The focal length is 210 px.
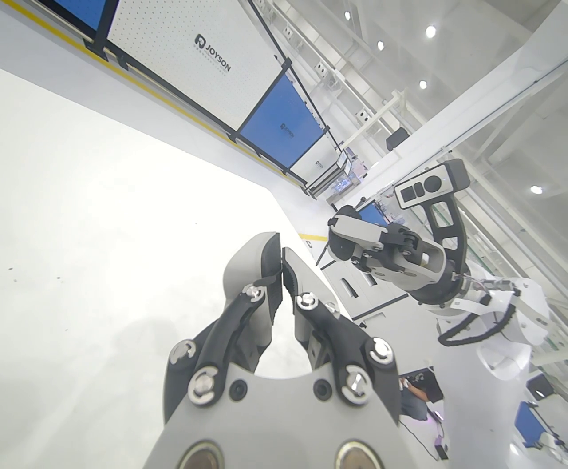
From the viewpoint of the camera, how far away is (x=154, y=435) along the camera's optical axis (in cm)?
17.0

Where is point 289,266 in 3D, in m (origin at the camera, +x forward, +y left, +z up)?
(0.110, -0.005, -0.010)

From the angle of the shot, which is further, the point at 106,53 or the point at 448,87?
the point at 448,87

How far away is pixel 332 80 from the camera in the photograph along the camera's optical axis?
4.169 m

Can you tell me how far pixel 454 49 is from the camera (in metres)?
2.634

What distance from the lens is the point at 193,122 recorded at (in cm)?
197.5

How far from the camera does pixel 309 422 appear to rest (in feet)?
0.177

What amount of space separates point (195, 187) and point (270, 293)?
0.396 meters

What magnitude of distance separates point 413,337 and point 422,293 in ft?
3.845

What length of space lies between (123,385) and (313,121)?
10.608 ft

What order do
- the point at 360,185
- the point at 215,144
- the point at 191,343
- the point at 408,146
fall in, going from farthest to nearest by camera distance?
1. the point at 360,185
2. the point at 408,146
3. the point at 215,144
4. the point at 191,343

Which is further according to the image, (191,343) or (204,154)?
(204,154)

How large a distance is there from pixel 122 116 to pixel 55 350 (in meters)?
1.736

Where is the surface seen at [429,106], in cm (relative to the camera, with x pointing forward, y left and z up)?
(362.4, -274.4, 260.3)

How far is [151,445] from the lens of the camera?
0.538 ft

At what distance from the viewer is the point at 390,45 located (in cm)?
344.7

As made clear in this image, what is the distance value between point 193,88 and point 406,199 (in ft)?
7.546

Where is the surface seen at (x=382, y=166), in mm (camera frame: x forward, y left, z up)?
(3282, -1680, 1335)

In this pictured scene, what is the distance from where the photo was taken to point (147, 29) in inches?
53.76

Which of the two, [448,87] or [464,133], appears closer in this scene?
[464,133]

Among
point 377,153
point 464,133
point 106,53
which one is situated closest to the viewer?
point 106,53

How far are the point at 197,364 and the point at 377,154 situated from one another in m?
4.964

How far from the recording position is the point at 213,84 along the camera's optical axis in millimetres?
1855
